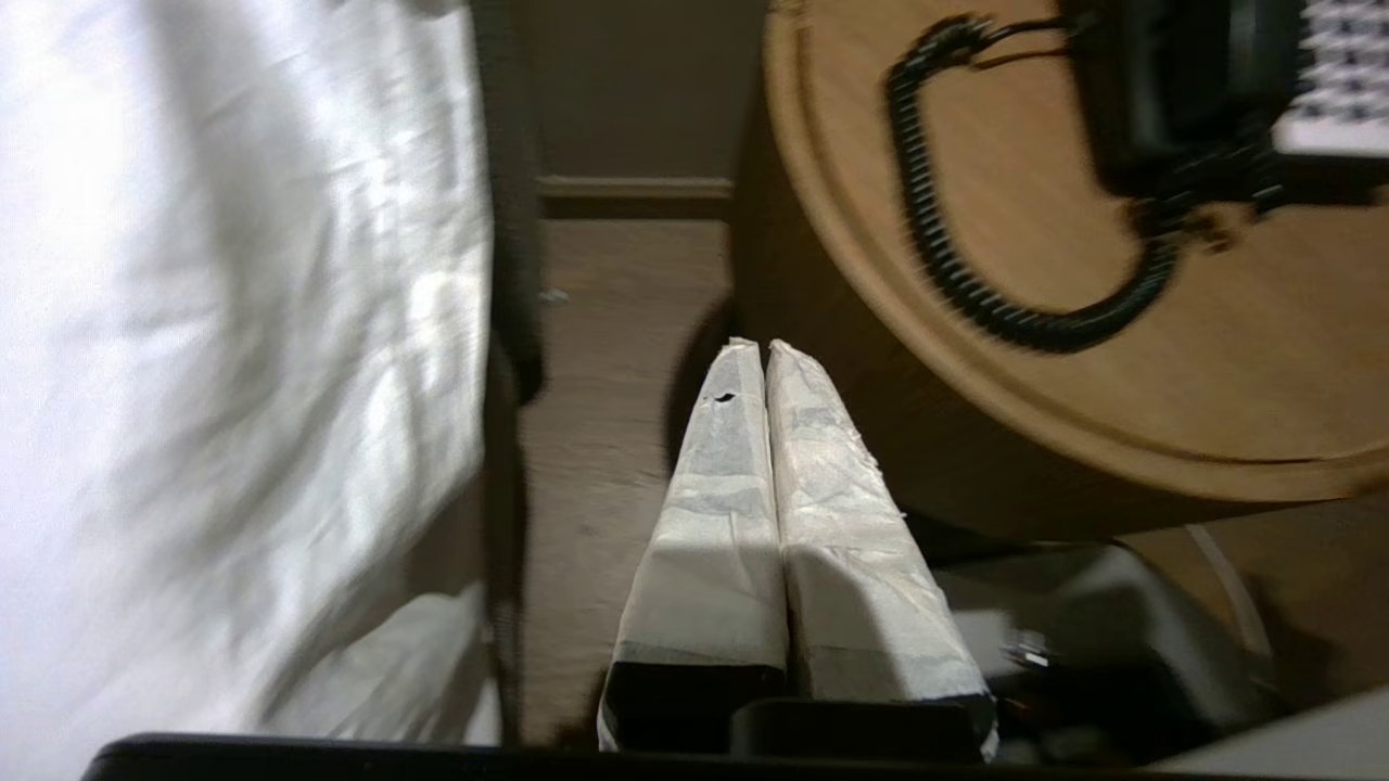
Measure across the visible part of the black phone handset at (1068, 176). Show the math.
Actual span ≈ 16.5 cm
Edge pixels: (901, 176), (1277, 176)
Span in pixels = 1277 - 901 = 376 px
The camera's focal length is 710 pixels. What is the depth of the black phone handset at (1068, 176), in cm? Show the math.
Distance from the camera = focal length · actual span / span in pixels = 710 · 16.5 / 376 = 31.2 cm
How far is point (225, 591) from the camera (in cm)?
19.9
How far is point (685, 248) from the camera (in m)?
0.928
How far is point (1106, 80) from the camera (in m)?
0.321
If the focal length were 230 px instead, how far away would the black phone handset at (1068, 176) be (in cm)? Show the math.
Distance from the camera = focal length · actual span / span in pixels = 230 · 16.5 / 376 = 10.1 cm
